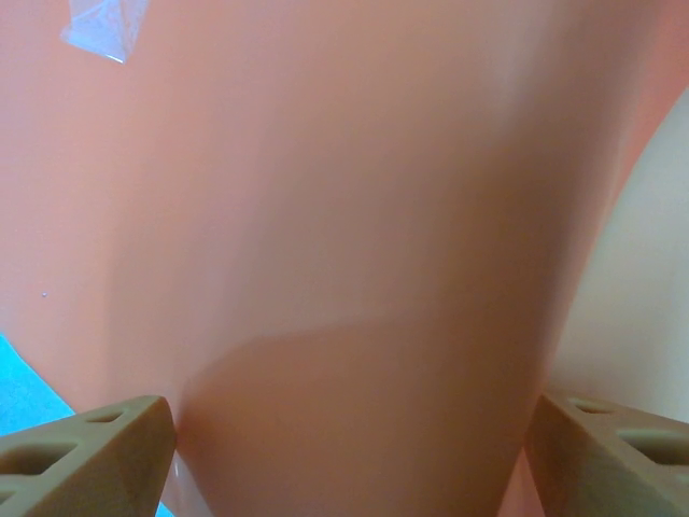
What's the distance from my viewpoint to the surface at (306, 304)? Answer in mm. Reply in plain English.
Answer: Looks like 101 millimeters.
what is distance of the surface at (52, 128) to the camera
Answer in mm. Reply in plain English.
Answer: The camera is 112 millimeters from the surface at (52, 128).
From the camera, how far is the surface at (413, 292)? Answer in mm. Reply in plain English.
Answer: I'd estimate 97 millimeters.
